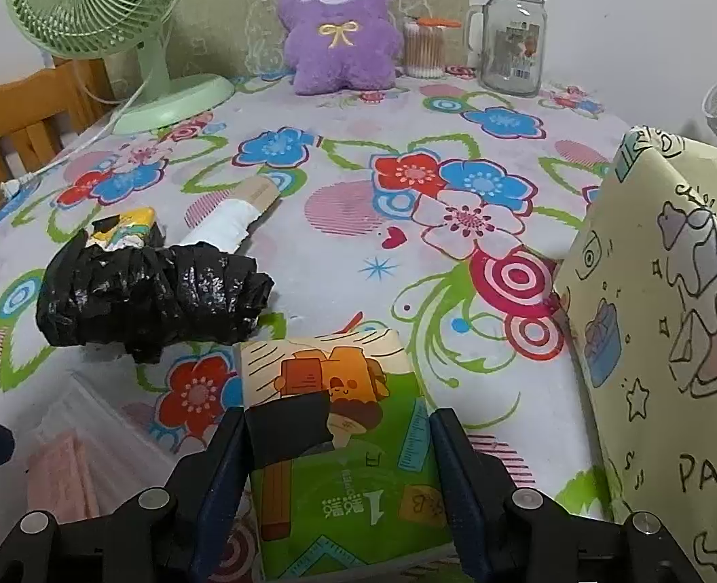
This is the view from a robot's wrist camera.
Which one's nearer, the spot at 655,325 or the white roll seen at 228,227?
the spot at 655,325
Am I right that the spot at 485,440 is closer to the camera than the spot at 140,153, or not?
yep
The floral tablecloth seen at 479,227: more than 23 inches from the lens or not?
nope
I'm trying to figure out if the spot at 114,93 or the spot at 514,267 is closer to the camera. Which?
the spot at 514,267
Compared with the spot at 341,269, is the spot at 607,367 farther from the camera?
nope
